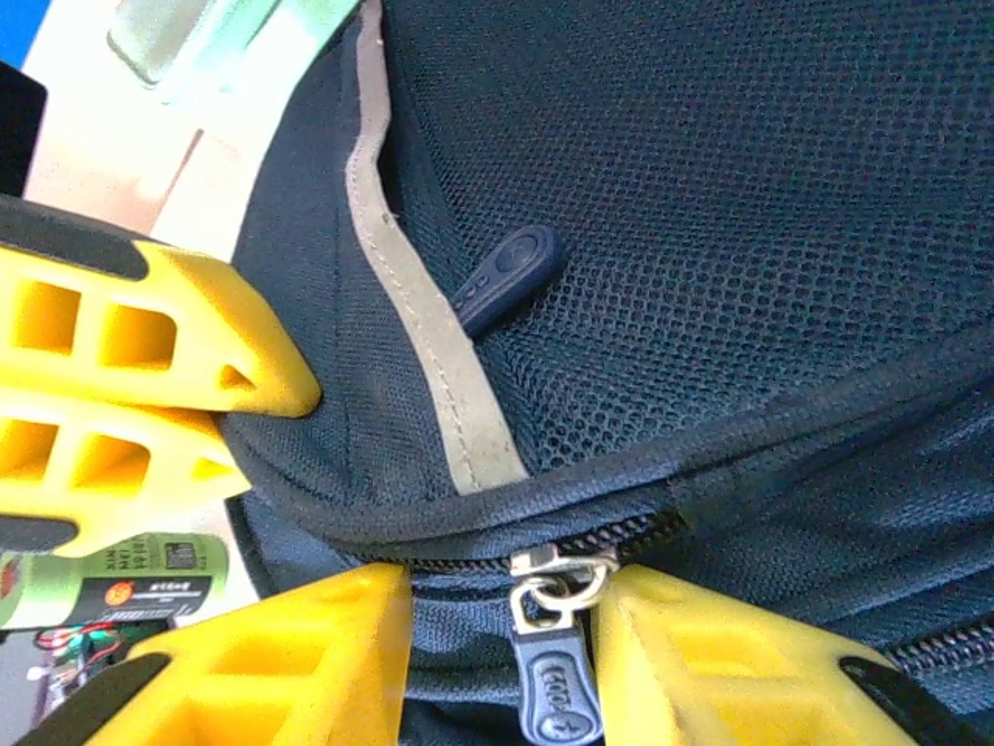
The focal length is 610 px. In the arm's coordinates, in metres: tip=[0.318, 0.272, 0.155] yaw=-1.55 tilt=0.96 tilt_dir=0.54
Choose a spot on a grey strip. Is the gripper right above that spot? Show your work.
Grey strip: at (424, 313)
Spot straight below the gripper: (502, 591)
Gap right in the image ≈ -0.006 m
Gap up in the image ≈ 0.043 m
Image right, in the arm's axes = (cos(yaw), sin(yaw)) = (cos(-1.55), sin(-1.55)) = (0.021, -1.000)
Image up, in the arm's axes = (-sin(yaw), cos(yaw)) = (1.000, 0.021)
Move = gap right × image right + gap up × image up = -0.006 × (0.021, -1.000) + 0.043 × (1.000, 0.021) = (0.043, 0.007) m
Goal = tip + move = (0.318, 0.272) + (0.043, 0.007) = (0.361, 0.279) m
Distance to move = √(0.043² + 0.007²) = 0.044 m
Lined up (within 0.02 m)? 0.044 ≥ 0.02, so no
